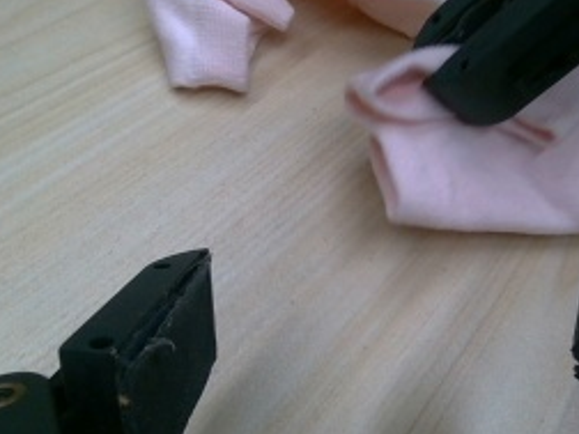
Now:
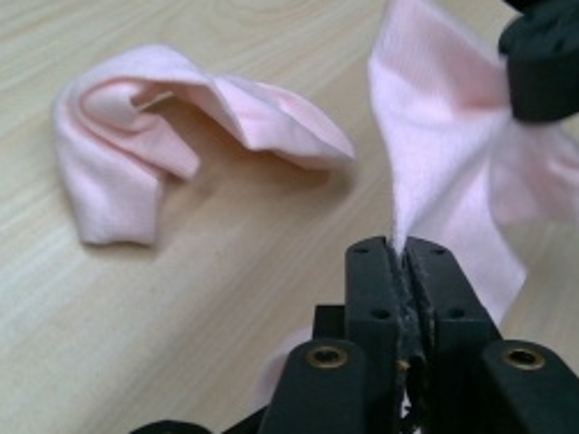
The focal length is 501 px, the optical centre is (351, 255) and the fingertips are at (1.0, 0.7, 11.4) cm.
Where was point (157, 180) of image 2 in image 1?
[249, 22]
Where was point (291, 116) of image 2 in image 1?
out of view
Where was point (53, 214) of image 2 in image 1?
[144, 64]
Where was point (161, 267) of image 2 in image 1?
[253, 117]
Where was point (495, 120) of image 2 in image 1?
out of view
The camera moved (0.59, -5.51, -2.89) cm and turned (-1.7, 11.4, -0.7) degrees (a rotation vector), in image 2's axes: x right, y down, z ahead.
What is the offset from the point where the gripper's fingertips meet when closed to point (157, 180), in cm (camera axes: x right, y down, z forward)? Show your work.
Match in image 1: (249, 22)
Lens distortion: small
With the camera's turn undone = (249, 22) rotated by (1.7, -11.4, 0.7) degrees = (140, -14)
Disparity in y = -14 - 180 = -194 px
Pixels from centre = -14 - 255 = -269 px
Depth = (focal length × move down - pixels from centre × move ahead) / disparity = (501 × (-5.51) - (-269) × (-2.89)) / (-194) = (-2760.51 - 777.41) / (-194) = -3537.92 / (-194) = 18.2 cm
Right of the camera = (x - centre x) × depth / focal length = (157 - 351) × 18.2 / 501 = -7.0 cm
Down from the camera = (y - centre y) × depth / focal length = (180 - 255) × 18.2 / 501 = -2.7 cm
From the fingertips = (right, down, depth) - fingertips = (-7.0, -2.7, 18.2) - (1.0, 0.7, 11.4) = (-8.0, -3.4, 6.8) cm
If I closed now, would that point be between the fingertips? no
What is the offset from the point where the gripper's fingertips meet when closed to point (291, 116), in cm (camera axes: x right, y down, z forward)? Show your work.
Match in image 1: out of view, so can't triangulate
Depth ≈ 20.5 cm
Right of the camera = (x - centre x) × depth / focal length = (291 - 351) × 20.5 / 501 = -2.5 cm
Down from the camera = (y - centre y) × depth / focal length = (116 - 255) × 20.5 / 501 = -5.7 cm
From the fingertips = (right, down, depth) - fingertips = (-2.5, -5.7, 20.5) - (1.0, 0.7, 11.4) = (-3.5, -6.4, 9.1) cm
If I closed now, would that point be between the fingertips? no
